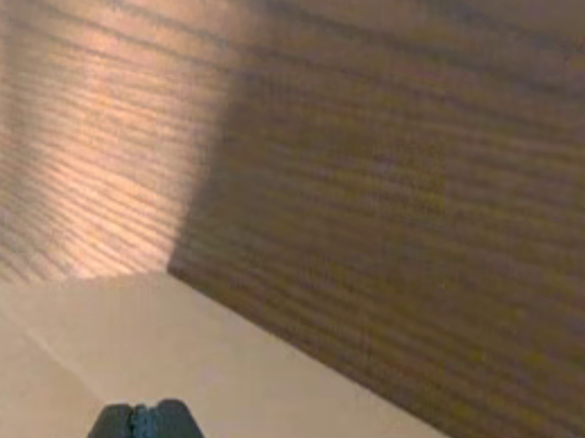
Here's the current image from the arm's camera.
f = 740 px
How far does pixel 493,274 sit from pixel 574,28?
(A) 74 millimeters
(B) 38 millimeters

(A) 74 millimeters

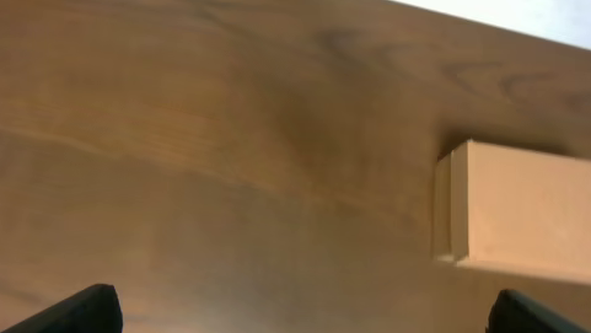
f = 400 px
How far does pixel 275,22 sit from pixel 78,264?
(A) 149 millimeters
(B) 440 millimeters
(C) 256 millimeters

(B) 440 millimeters

